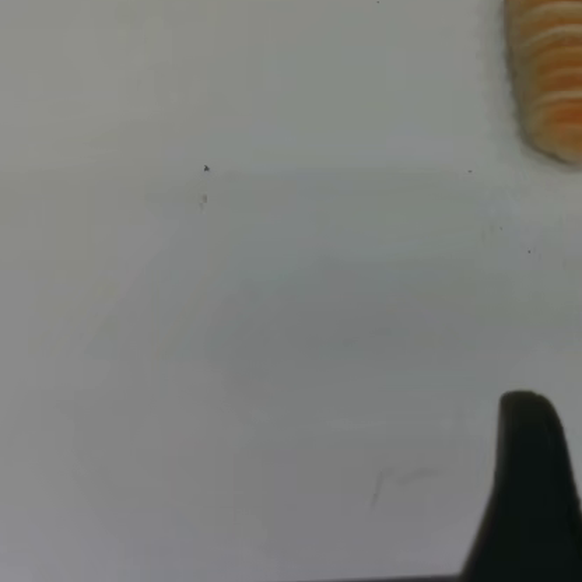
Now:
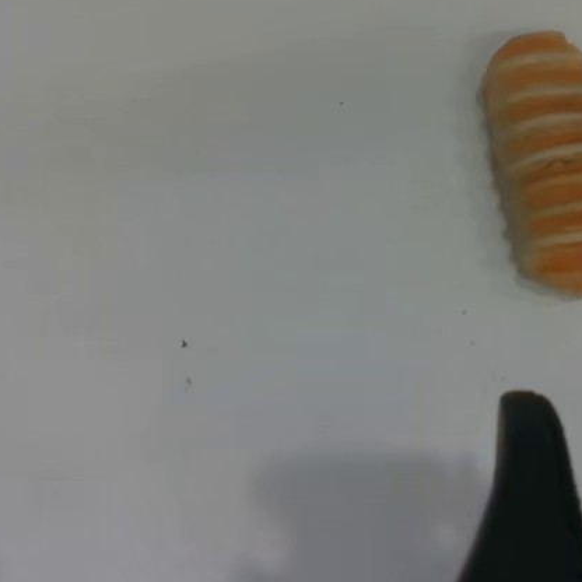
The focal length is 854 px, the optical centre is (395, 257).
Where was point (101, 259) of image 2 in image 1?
[140, 94]
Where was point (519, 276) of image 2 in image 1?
[525, 147]
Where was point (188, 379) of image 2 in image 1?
[204, 198]
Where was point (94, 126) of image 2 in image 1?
out of view
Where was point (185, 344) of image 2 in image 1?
[206, 169]
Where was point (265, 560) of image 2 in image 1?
[254, 357]
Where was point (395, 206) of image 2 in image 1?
[415, 83]
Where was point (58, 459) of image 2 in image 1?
[68, 249]
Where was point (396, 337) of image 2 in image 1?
[404, 186]
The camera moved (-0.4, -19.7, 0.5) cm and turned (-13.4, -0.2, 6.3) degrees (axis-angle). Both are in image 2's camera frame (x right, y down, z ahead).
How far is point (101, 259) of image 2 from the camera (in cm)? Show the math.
In image 1: (140, 94)
Lens distortion: small
Without the rotation = (140, 94) rotated by (13.4, 0.2, -6.3) degrees = (96, -94)
Shift in y = -94 - 259 = -353 px
Pixels from centre = -94 - 257 = -351 px
Depth = (focal length * move down - pixels from centre * move ahead) / shift = (854 * (-19.7) - (-351) * 0.5) / (-353) = (-16823.8 - (-175.5)) / (-353) = -16648.3 / (-353) = 47.2 cm
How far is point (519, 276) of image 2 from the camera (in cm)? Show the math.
In image 1: (525, 147)
Lens distortion: small
Without the rotation = (525, 147) rotated by (13.4, 0.2, -6.3) degrees = (511, -81)
Shift in y = -81 - 276 = -357 px
Pixels from centre = -81 - 257 = -338 px
Depth = (focal length * move down - pixels from centre * move ahead) / shift = (854 * (-19.7) - (-338) * 0.5) / (-357) = (-16823.8 - (-169)) / (-357) = -16654.8 / (-357) = 46.7 cm
